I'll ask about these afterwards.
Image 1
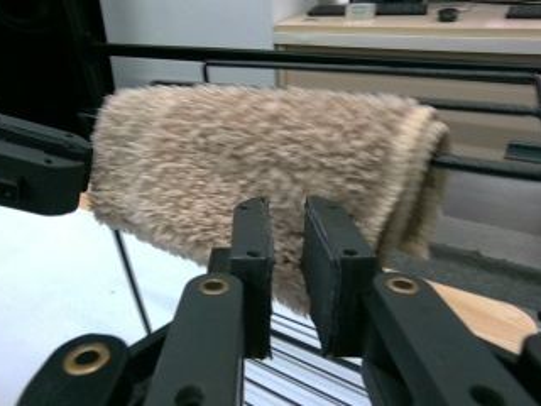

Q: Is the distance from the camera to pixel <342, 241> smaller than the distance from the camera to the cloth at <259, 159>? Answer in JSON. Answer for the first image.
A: {"result": true}
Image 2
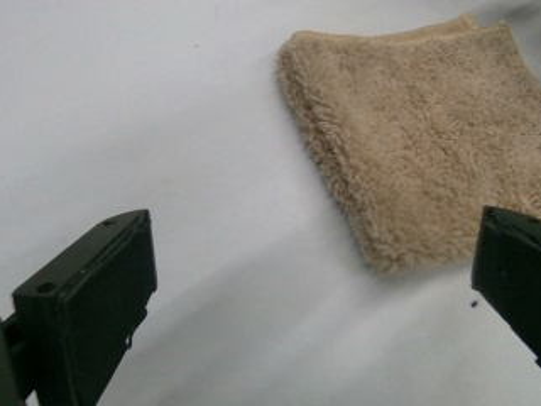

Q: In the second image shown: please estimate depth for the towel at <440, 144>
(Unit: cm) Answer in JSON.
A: {"result_cm": 17.3}
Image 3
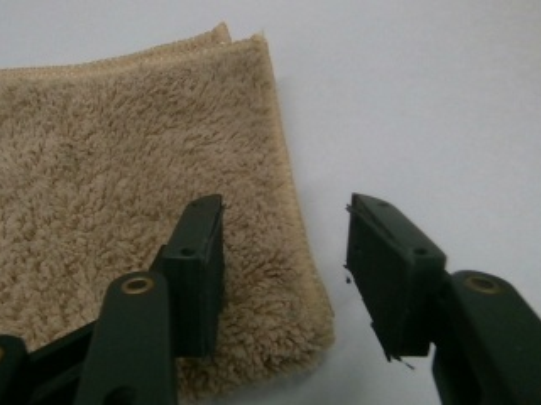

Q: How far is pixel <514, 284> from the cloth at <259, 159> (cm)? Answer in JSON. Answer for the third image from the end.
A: {"result_cm": 139.9}
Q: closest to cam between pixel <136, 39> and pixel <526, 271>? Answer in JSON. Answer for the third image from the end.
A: {"result": "pixel <526, 271>"}
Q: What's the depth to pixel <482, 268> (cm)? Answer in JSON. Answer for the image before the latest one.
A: {"result_cm": 9.0}
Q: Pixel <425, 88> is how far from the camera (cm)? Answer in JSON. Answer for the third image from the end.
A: {"result_cm": 124.0}
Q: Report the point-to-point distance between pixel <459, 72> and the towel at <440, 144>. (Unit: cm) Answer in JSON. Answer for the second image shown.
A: {"result_cm": 5.5}
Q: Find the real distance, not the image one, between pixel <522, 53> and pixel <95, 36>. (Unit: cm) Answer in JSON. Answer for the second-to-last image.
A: {"result_cm": 26.2}
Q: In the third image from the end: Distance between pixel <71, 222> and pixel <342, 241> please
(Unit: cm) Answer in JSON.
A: {"result_cm": 57.4}
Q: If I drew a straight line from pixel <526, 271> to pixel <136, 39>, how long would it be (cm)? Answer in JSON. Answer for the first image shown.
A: {"result_cm": 178.9}
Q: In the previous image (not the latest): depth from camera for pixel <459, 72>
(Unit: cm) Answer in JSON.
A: {"result_cm": 19.8}
